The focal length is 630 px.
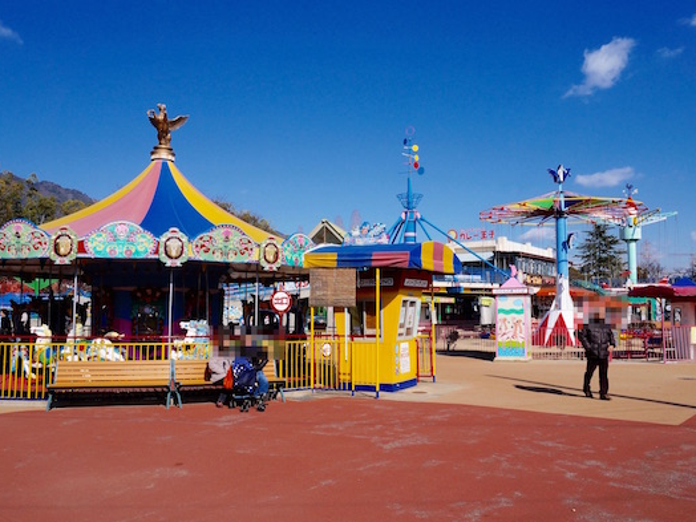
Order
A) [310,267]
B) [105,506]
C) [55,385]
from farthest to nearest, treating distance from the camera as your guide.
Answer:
[310,267], [55,385], [105,506]

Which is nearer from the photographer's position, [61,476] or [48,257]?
[61,476]

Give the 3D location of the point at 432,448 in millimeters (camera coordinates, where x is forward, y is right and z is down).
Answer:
(7965, 1080, 2394)

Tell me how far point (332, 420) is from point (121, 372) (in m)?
4.42

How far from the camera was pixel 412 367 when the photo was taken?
14.3 metres

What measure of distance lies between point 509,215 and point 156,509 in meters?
31.1

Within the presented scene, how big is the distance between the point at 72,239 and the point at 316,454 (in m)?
8.68

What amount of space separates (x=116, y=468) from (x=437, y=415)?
5.20 metres

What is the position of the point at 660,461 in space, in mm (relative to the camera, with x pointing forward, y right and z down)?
(7083, 3624, 2325)

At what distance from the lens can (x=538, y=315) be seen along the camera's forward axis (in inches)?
2177

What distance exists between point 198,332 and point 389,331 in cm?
595

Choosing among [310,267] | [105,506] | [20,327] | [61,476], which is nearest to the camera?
[105,506]

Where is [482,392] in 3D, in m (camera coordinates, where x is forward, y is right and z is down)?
(13.19, 2.86, 2.79)

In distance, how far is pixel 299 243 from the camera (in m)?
15.5

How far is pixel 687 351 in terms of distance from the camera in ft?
66.0

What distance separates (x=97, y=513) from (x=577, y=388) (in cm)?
1087

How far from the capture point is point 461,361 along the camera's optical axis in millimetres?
21624

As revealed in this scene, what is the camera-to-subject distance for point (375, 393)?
42.2 feet

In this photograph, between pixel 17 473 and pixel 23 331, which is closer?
pixel 17 473

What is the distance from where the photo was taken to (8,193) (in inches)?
1871

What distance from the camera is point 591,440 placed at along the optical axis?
27.2 ft

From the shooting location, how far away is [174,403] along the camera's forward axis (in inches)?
466

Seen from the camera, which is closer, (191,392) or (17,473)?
(17,473)
